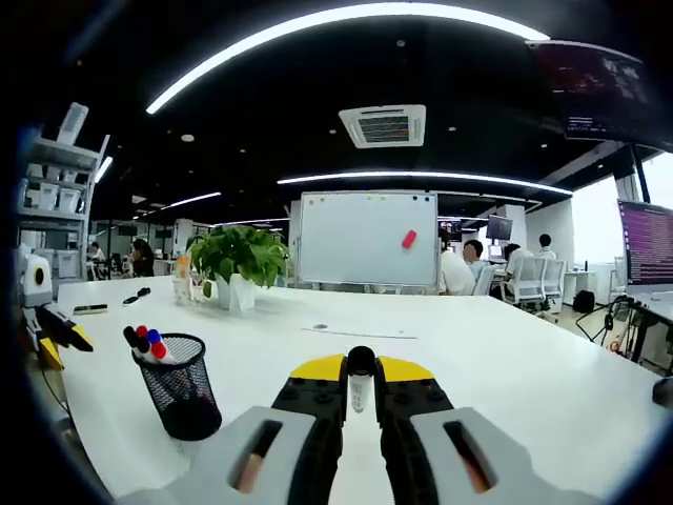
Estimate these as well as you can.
The estimated width of the whiteboard at (353, 231) is 0.59 meters.
In the real world, the longest dimension of the whiteboard at (353, 231) is about 0.89 meters.
